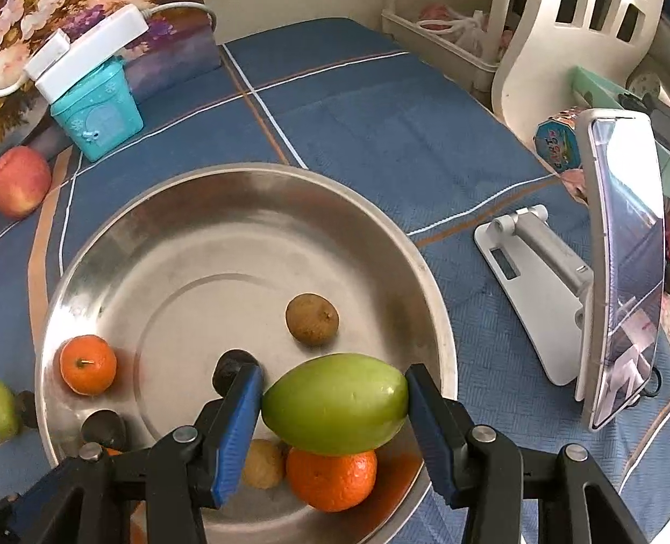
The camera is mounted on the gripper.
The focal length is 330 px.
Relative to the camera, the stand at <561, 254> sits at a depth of 16 cm.
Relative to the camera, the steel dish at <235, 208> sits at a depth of 20 cm.
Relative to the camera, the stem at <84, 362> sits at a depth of 14 cm.
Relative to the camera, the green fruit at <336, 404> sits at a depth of 10 cm.
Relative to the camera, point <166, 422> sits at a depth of 15 cm.
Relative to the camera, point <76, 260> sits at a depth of 17 cm.
